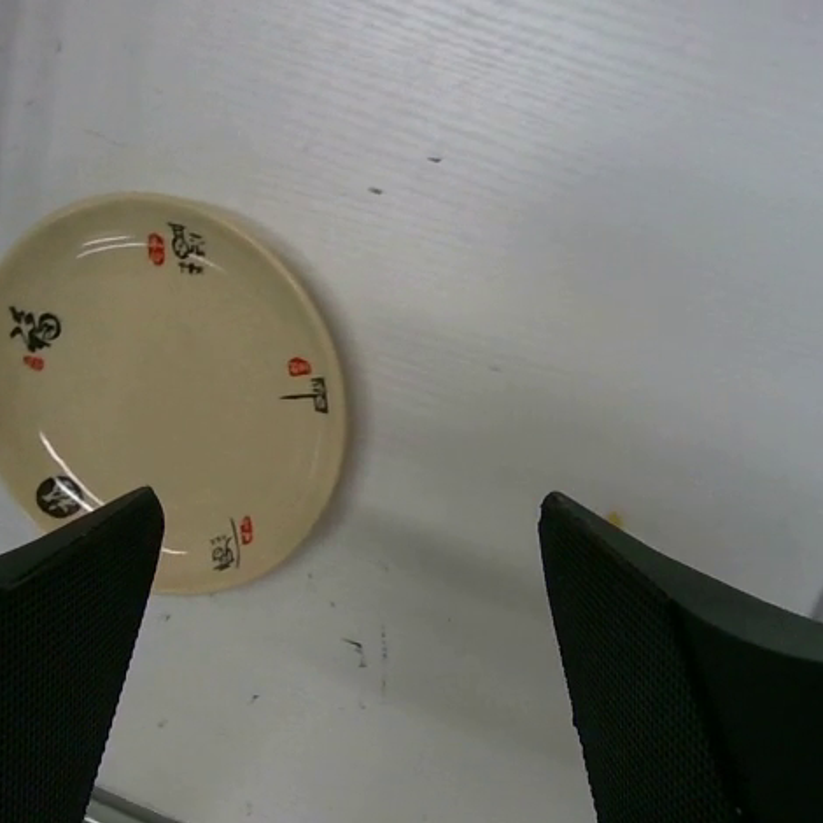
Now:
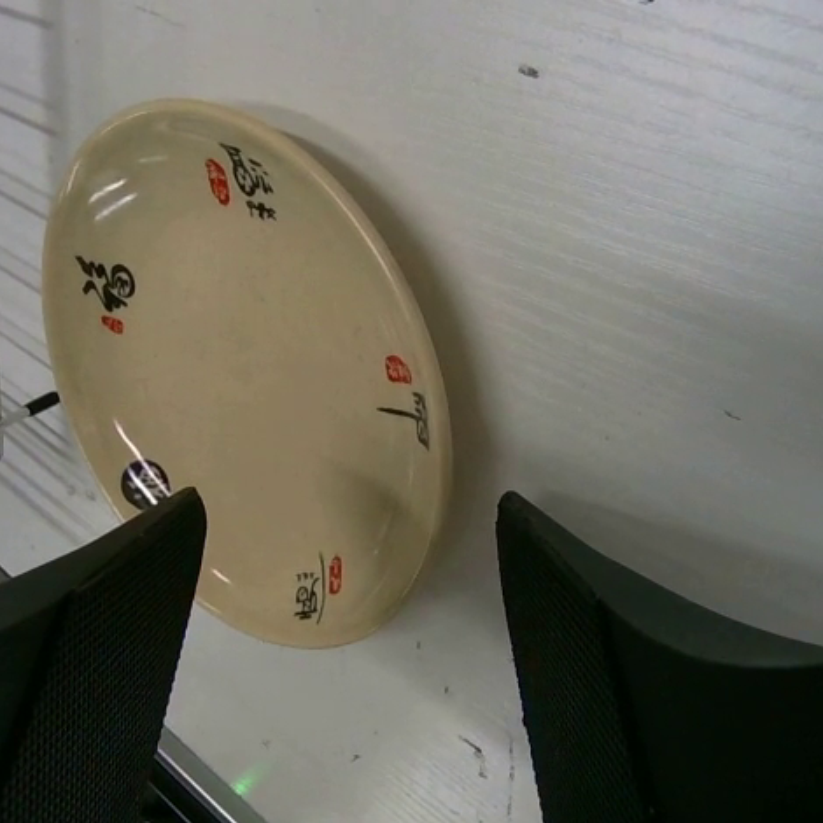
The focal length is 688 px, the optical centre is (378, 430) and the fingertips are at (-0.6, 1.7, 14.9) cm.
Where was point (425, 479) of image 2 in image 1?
[323, 438]
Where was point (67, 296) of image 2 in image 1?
out of view
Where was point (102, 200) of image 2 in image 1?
[44, 263]
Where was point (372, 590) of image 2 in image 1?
[279, 535]
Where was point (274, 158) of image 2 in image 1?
[215, 231]
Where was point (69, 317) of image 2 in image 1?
out of view
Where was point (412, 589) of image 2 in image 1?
[312, 528]
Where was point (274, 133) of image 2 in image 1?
[217, 215]
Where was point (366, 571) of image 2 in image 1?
[274, 522]
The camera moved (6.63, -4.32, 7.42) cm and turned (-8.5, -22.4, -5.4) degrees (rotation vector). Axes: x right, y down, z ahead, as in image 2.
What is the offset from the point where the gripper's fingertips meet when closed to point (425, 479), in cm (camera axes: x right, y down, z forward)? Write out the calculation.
Match in image 1: (323, 438)
Lens distortion: small
Without the rotation = (323, 438) rotated by (8.5, 22.4, 5.4) degrees = (605, 340)
Disparity in x = 605 - 425 = 180 px
Pixels from centre = 605 - 378 = 227 px
Depth = (focal length * move right - pixels from centre * move ahead) / disparity = (688 * 6.63 - 227 * 7.42) / 180 = (4561.44 - 1684.34) / 180 = 2877.1 / 180 = 16.0 cm
Right of the camera = (x - centre x) * depth / focal length = (425 - 378) * 16.0 / 688 = 1.1 cm
Down from the camera = (y - centre y) * depth / focal length = (479 - 430) * 16.0 / 688 = 1.1 cm
Offset = (right, down, depth) - fingertips = (1.1, 1.1, 16.0) - (-0.6, 1.7, 14.9) = (1.7, -0.6, 1.1) cm
Between the fingers? maybe
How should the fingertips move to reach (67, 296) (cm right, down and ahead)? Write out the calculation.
Match in image 1: out of view, so can't triangulate
Depth: about 21.8 cm
Right of the camera = (x - centre x) * depth / focal length = (67 - 378) * 21.8 / 688 = -9.9 cm
Down from the camera = (y - centre y) * depth / focal length = (296 - 430) * 21.8 / 688 = -4.2 cm
Offset = (right, down, depth) - fingertips = (-9.9, -4.2, 21.8) - (-0.6, 1.7, 14.9) = (-9.3, -5.9, 6.9) cm
Between the fingers? no
